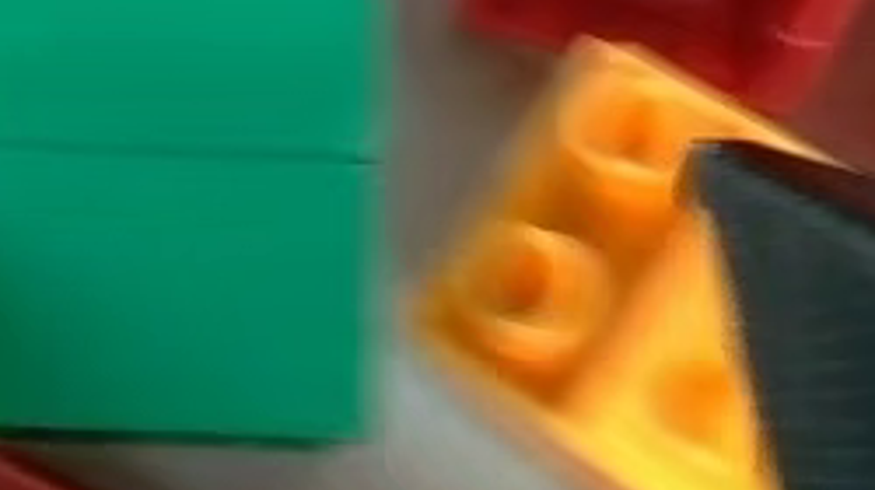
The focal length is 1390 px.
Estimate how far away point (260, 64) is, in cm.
10.0
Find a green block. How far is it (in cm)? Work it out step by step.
Pixel: (113, 292)
Edge pixels: (139, 435), (151, 159)
Size in the image = sqrt((151 - 139)^2 + (435 - 159)^2) = 276 px
Physical size: about 1.9 cm
Distance from the camera = focal length * physical size / size in the image = 1390 * 1.9 / 276 = 9.6 cm
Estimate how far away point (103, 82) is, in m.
0.100
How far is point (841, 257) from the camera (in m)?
0.079
